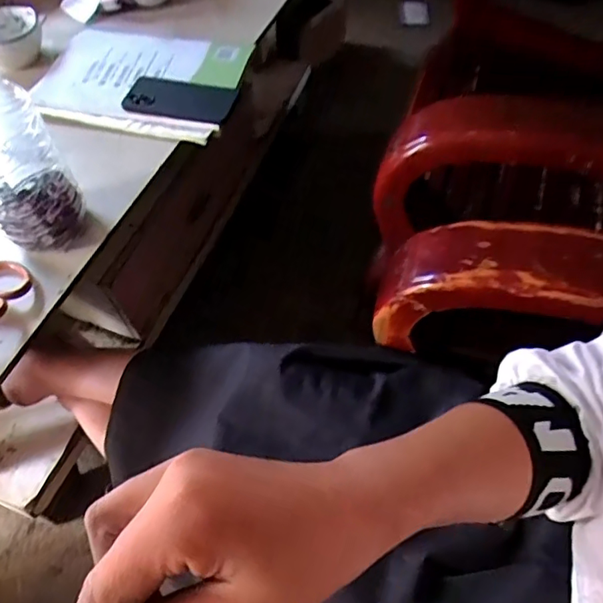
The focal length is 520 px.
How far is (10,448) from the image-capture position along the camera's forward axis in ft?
2.710

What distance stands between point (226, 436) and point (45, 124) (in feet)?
1.654

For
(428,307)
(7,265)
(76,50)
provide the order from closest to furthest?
(428,307) < (7,265) < (76,50)

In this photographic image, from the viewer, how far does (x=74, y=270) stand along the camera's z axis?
1.978ft

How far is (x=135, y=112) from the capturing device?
0.741m

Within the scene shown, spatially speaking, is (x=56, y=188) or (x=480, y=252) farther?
(x=56, y=188)

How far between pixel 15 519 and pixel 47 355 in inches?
13.32

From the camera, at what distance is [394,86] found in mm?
1118

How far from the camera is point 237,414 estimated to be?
0.530 meters

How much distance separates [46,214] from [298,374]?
352 mm

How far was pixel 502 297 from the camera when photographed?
17.35 inches

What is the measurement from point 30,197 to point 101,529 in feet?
1.683

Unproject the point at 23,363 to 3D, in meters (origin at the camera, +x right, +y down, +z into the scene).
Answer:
(-0.383, 0.085, 0.714)

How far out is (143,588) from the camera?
186mm

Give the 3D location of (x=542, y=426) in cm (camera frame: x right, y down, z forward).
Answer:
(14.1, 7.3, 30.3)

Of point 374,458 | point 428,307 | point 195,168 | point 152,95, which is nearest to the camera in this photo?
point 374,458

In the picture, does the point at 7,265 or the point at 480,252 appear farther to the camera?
the point at 7,265

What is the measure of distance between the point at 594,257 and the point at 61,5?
1.010 metres

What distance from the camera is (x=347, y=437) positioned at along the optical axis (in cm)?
49.9

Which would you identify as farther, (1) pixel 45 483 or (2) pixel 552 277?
(1) pixel 45 483

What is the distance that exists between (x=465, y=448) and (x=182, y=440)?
1.097 ft

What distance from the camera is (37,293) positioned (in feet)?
1.935

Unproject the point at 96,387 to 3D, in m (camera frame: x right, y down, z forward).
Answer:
(-0.276, 0.115, 0.698)
